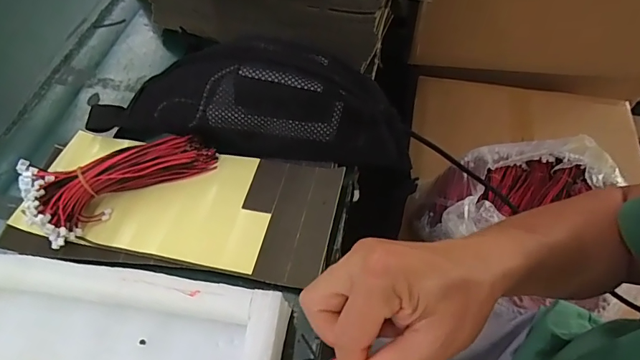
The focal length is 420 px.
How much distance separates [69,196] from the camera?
0.381 meters

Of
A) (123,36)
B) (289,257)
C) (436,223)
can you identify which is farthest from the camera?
(436,223)

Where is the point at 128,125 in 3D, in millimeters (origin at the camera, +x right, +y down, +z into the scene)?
(-194, -55, 430)

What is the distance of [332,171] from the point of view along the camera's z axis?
1.361 ft

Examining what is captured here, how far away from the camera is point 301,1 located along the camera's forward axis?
47.4 cm

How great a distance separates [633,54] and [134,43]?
3.209 feet

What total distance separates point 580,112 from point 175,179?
36.34 inches

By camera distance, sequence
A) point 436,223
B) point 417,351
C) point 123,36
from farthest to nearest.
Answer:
point 436,223 → point 123,36 → point 417,351

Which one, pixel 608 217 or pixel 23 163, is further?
pixel 23 163

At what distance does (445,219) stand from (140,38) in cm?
49.3

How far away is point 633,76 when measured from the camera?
936 mm

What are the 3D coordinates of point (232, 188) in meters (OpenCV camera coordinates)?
(-0.085, 0.009, 0.412)

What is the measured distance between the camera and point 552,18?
877 mm

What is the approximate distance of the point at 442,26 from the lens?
0.948m

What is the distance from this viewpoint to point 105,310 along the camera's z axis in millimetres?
335

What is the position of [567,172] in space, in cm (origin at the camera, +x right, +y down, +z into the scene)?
(40.3, -1.2, 69.2)

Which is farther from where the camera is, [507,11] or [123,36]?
[507,11]

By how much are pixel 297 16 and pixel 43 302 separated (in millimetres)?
386

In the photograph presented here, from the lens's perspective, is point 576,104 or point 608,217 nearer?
point 608,217

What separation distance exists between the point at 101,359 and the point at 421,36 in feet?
3.004

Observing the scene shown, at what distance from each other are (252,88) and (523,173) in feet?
1.749

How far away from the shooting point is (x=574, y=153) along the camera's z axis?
0.684m

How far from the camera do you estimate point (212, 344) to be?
317mm
